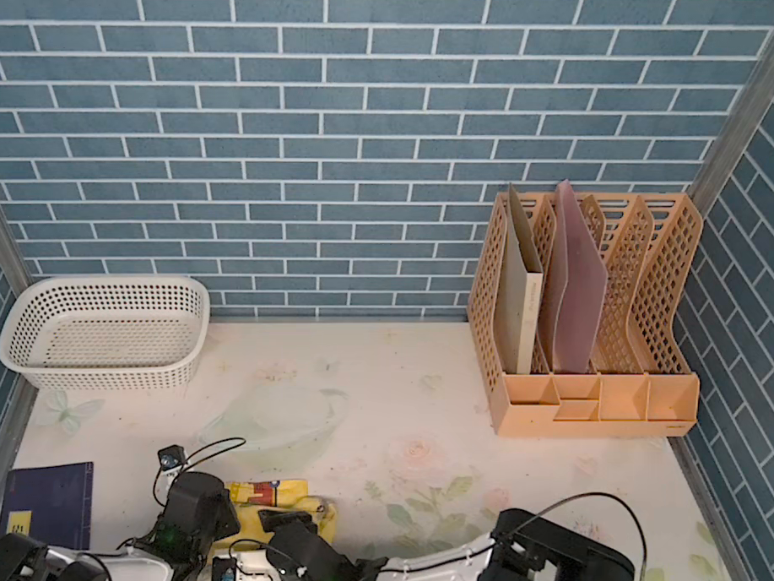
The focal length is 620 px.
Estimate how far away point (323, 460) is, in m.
1.030
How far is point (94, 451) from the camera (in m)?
1.047
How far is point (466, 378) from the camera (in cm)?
114.2
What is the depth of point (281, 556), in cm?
67.9
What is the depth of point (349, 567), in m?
0.726
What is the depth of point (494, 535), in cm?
55.8
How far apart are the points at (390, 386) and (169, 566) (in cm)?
59.1
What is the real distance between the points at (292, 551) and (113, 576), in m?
0.209
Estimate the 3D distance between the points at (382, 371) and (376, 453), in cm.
17.8
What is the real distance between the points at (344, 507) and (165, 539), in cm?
32.7
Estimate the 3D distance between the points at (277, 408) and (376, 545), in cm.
30.2
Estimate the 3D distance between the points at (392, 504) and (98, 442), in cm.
50.4
